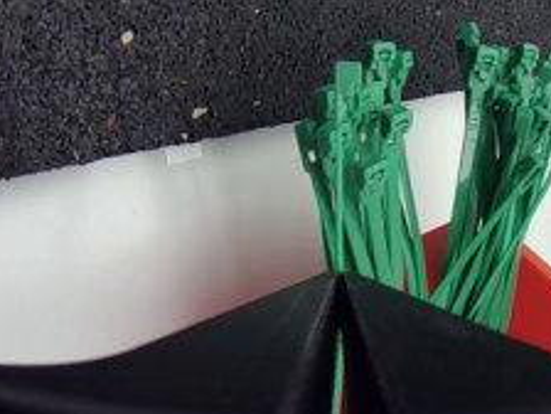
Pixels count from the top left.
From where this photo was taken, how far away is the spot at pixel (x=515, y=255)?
195 mm
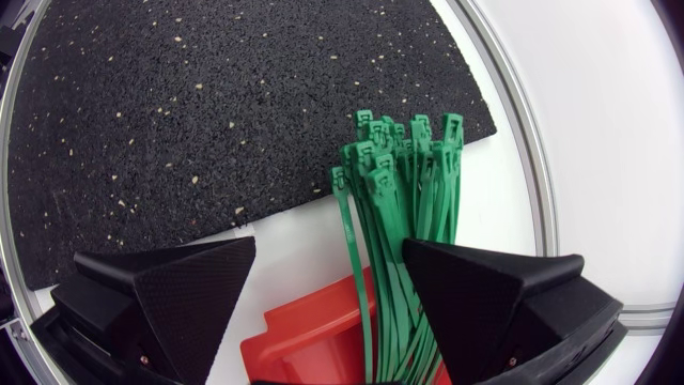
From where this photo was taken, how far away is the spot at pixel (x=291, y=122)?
177 mm
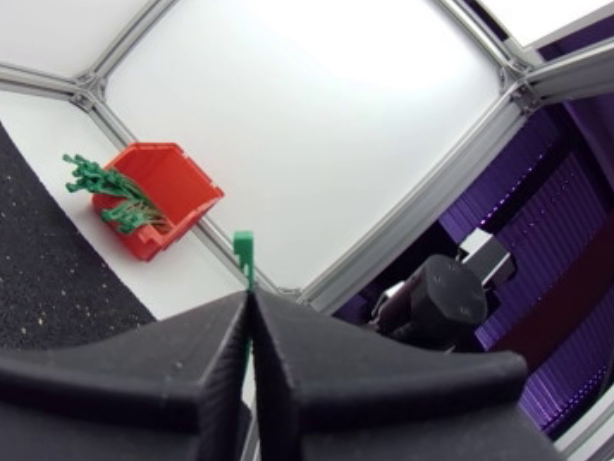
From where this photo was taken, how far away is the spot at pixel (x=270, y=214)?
845 mm
